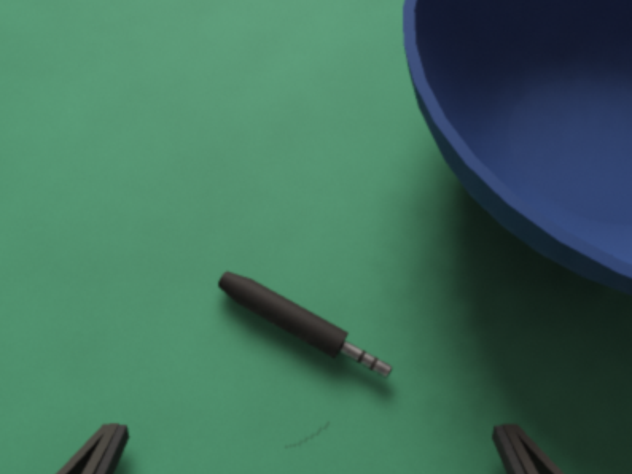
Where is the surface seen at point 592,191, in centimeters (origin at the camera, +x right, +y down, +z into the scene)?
(8.5, -1.4, 15.5)

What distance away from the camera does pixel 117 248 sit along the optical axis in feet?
0.471

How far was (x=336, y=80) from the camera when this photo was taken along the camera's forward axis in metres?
0.178

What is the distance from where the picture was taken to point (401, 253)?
147mm

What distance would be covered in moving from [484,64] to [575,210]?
57 millimetres

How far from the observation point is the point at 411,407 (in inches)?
4.97

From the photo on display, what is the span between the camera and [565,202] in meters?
0.153

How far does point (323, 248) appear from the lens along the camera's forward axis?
14.7 cm

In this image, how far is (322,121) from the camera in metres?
0.169

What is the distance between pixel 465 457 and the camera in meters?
0.121

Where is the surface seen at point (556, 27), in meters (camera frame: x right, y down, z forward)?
(0.084, -0.073, 0.179)

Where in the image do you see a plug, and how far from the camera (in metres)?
(296, 320), 0.128 metres

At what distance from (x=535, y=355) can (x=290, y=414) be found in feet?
0.220
